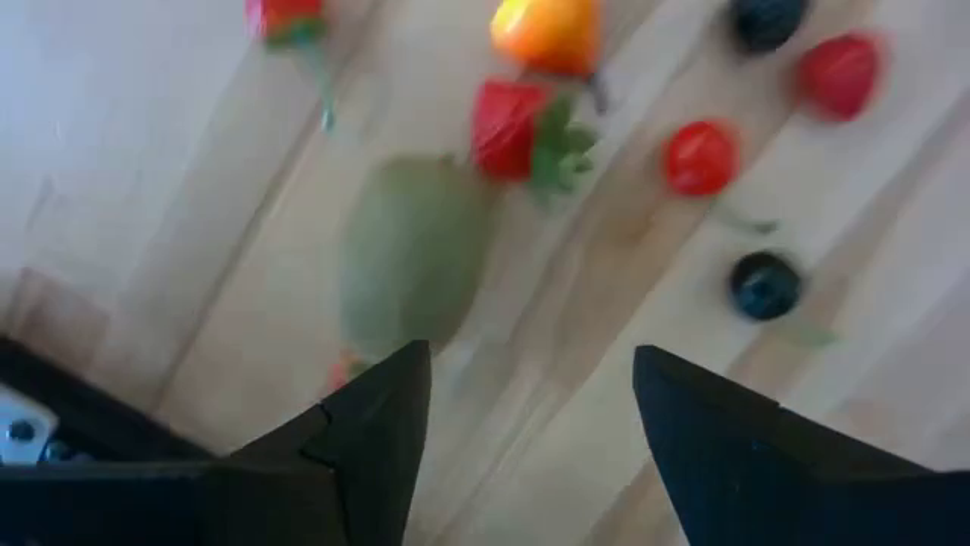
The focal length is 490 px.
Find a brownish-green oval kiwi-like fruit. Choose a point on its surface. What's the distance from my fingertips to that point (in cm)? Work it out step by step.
Where the fingertips would meet: pixel (534, 363), depth ≈ 11.0 cm
Brownish-green oval kiwi-like fruit: pixel (413, 273), depth ≈ 15.2 cm
Ahead = object depth - fingertip depth = 15.2 - 11.0 = 4.2 cm
Right of the fingertips ≈ -3.4 cm
Down from the fingertips ≈ -2.0 cm
Straight-line distance = sqrt(ahead^2 + right^2 + down^2) = sqrt(4.2^2 + (-3.4)^2 + (-2.0)^2) = 5.8 cm
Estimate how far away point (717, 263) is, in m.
0.188
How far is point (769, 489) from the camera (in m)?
0.063
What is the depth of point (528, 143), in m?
0.157
